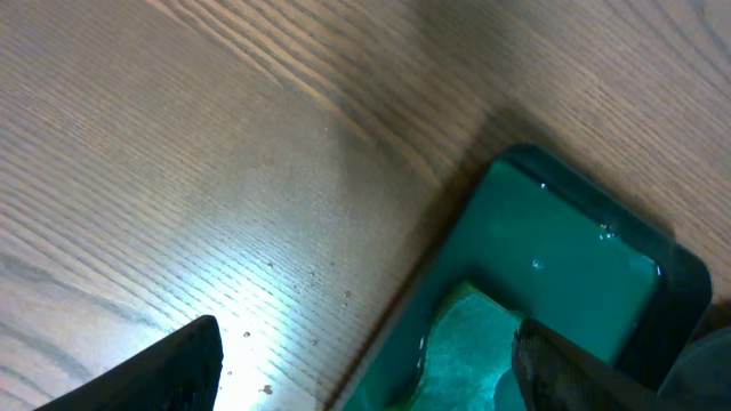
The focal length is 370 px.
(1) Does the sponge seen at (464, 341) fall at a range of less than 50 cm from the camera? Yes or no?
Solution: yes
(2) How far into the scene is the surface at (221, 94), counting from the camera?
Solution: 25.7 cm
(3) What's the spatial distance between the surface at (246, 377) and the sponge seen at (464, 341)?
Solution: 15.5 cm
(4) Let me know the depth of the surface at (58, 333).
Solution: 24.8 cm
